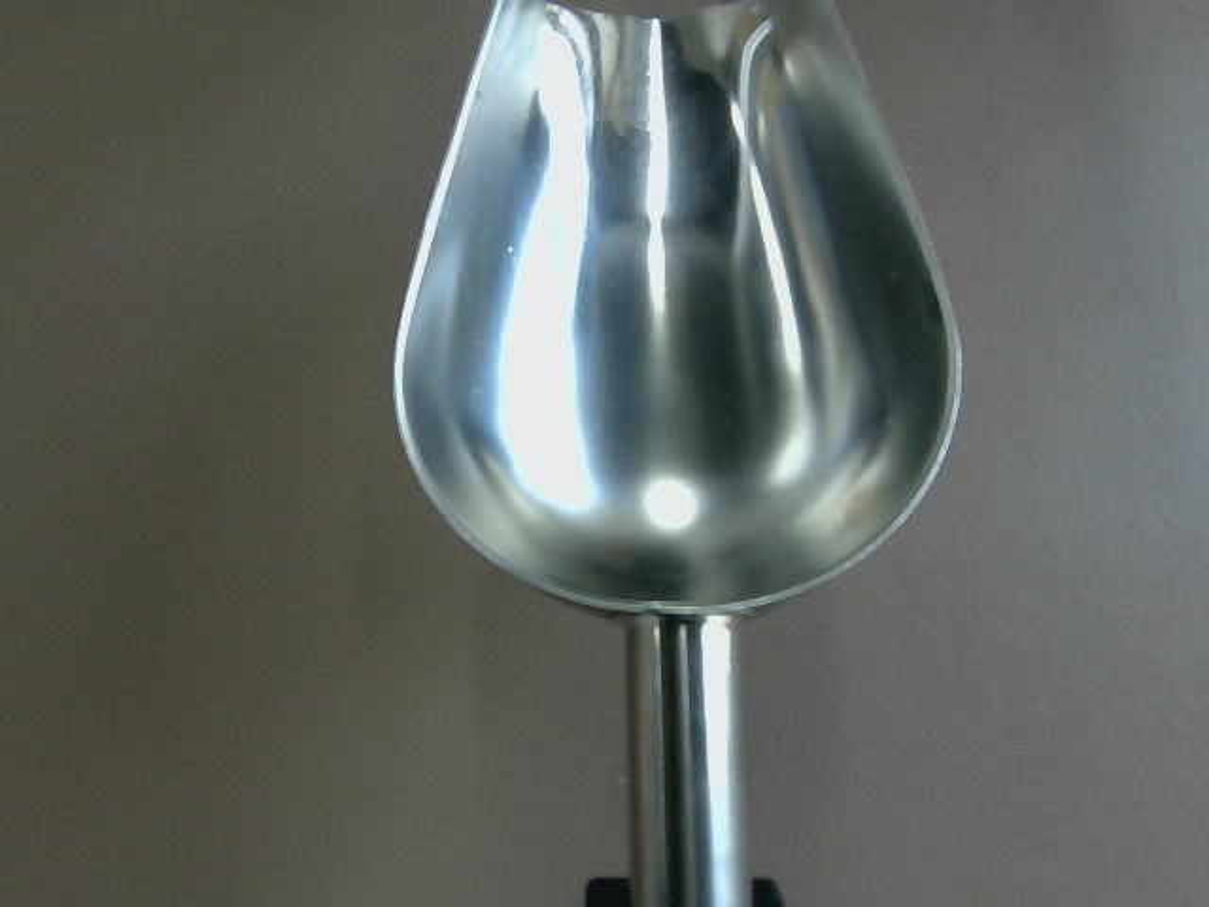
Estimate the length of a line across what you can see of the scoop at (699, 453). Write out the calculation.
Actual size ≈ 8.5 cm
Endpoints: (408, 453), (941, 453)
Size in the image = 941 − 408 = 533 px
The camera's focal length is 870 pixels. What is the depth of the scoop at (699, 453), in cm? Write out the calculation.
Depth = focal length × actual size ÷ size in the image = 870 × 8.5 ÷ 533 = 13.9 cm
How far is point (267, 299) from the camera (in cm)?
25.8
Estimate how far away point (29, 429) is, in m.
0.255
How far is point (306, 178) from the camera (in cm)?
26.3
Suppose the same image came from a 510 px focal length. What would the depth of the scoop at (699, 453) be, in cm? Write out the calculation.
Depth = focal length × actual size ÷ size in the image = 510 × 8.5 ÷ 533 = 8.1 cm
